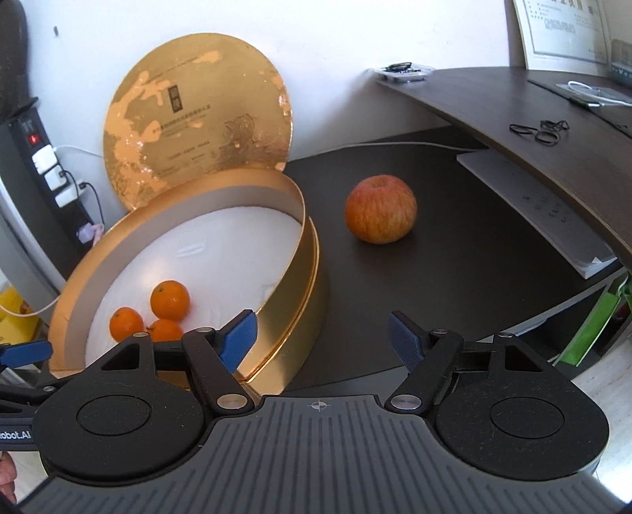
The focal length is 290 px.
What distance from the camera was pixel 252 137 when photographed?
17.30 inches

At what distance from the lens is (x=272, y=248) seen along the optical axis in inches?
13.84

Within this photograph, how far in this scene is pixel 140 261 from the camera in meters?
0.414

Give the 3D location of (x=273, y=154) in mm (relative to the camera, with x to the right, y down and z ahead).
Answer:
(-79, -156, 452)

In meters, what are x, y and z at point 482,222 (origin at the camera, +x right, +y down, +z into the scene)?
(0.194, -0.035, 0.321)

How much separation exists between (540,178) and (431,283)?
0.494ft

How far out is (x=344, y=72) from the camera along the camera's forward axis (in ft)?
1.599

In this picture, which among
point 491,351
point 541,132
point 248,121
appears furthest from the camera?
point 248,121

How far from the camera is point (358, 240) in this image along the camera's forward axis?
13.84 inches

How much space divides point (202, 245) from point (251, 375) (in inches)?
9.93

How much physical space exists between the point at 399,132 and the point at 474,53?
258 millimetres

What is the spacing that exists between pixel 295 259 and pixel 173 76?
1.373 feet

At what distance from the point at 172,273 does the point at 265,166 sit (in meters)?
0.221

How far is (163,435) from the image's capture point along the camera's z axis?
4.2cm

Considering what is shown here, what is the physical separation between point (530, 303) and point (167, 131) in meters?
0.562

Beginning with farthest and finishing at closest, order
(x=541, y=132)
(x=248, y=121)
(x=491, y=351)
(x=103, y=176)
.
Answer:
1. (x=103, y=176)
2. (x=248, y=121)
3. (x=541, y=132)
4. (x=491, y=351)

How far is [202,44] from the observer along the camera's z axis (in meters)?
0.376

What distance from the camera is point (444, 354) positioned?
0.078 m

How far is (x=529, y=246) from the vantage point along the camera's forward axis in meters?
0.273

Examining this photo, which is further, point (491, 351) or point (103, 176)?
point (103, 176)

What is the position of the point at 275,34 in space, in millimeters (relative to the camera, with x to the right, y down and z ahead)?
(-86, -395, 426)

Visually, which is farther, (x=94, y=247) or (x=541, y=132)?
(x=94, y=247)

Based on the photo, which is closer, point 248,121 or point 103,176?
point 248,121
